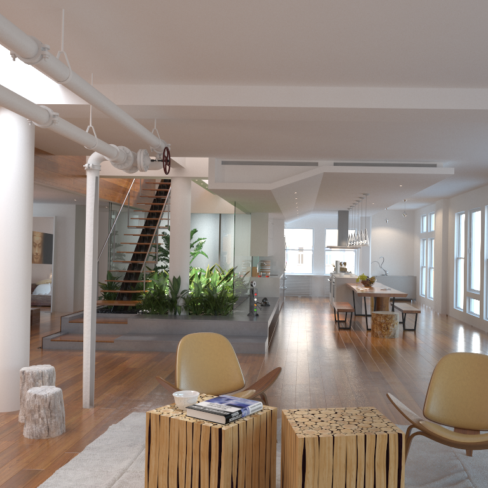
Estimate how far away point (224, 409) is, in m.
3.094
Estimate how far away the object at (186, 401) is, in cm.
320.7
